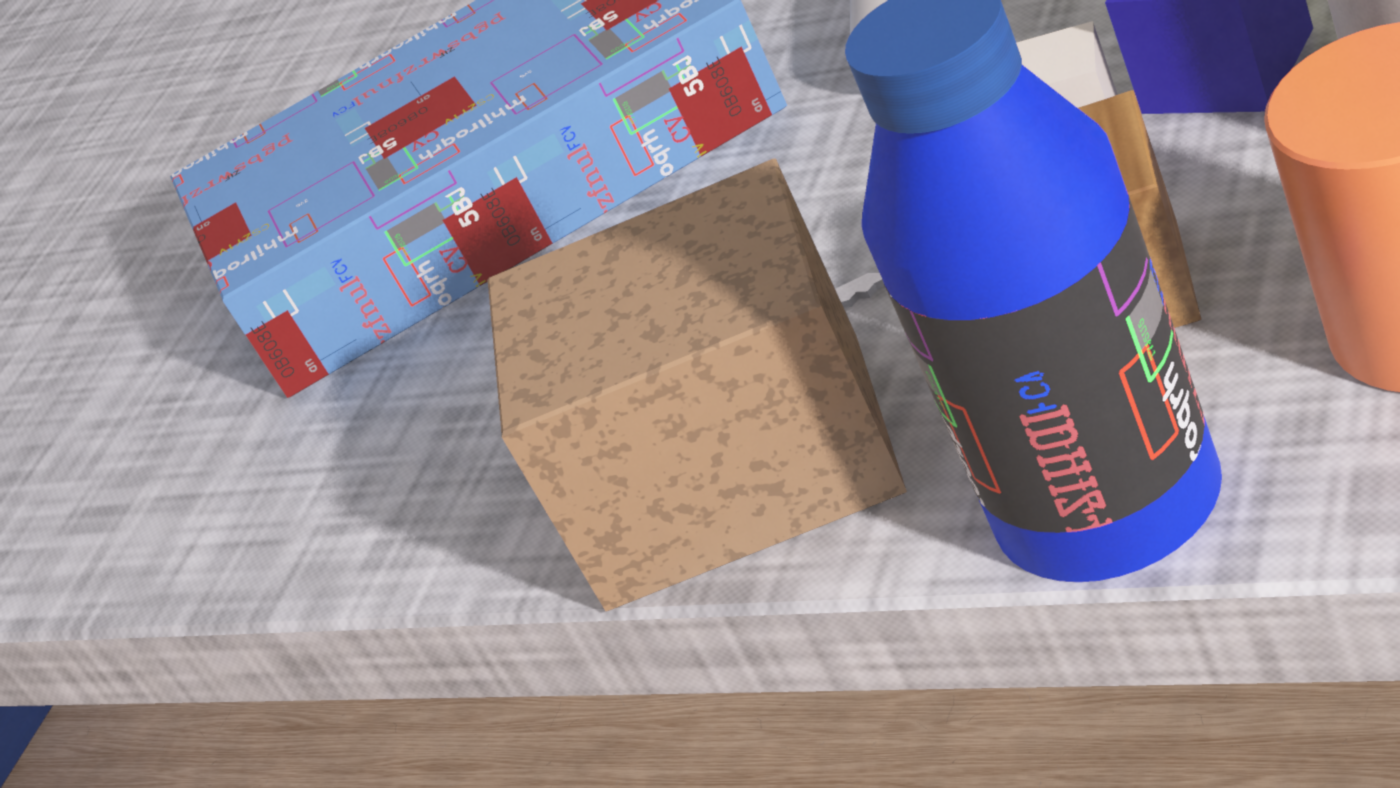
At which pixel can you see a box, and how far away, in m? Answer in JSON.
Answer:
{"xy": [460, 163], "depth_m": 0.629}

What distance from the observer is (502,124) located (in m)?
0.634

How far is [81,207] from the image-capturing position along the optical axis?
79.4 centimetres

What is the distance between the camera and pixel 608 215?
2.138ft

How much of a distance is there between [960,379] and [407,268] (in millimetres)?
240

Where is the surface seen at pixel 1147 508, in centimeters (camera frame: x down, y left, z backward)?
(2.3, -9.0, -45.7)

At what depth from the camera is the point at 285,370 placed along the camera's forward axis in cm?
63.9

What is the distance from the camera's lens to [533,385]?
1.628 ft

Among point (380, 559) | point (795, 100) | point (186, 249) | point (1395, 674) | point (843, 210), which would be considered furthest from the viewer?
point (186, 249)

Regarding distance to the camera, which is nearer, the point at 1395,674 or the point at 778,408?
the point at 1395,674

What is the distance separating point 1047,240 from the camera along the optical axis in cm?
41.6

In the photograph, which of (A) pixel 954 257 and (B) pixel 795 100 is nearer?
(A) pixel 954 257

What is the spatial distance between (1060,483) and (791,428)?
0.069 meters

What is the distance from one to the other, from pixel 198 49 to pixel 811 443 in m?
0.442

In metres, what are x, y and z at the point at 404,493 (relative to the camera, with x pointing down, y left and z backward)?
(0.026, 0.077, -0.587)

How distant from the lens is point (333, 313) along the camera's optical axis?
636 mm

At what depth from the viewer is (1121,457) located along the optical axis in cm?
44.8

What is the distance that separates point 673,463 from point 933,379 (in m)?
0.073
